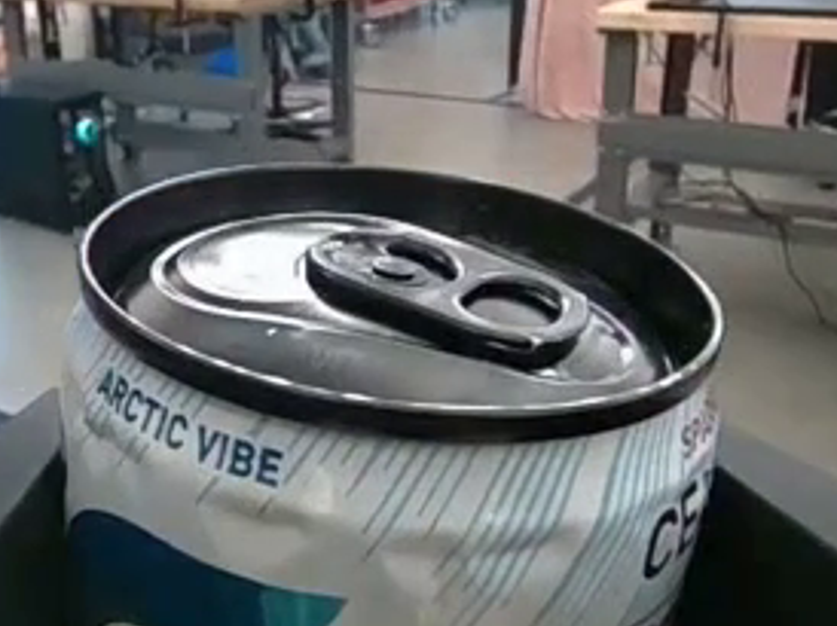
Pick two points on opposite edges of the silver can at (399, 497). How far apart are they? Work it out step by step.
Physical size ≈ 5.1 cm
Edges: (68, 497), (704, 497)
Apparent size = 704 - 68 = 636 px
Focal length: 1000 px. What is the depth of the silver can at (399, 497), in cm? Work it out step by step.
Distance = focal length · physical size / apparent size = 1000 · 5.1 / 636 = 8.0 cm
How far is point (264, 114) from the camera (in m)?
3.412
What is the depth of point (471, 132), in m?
4.372
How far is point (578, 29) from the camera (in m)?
4.419
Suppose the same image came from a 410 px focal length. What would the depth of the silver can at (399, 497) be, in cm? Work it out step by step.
Distance = focal length · physical size / apparent size = 410 · 5.1 / 636 = 3.3 cm
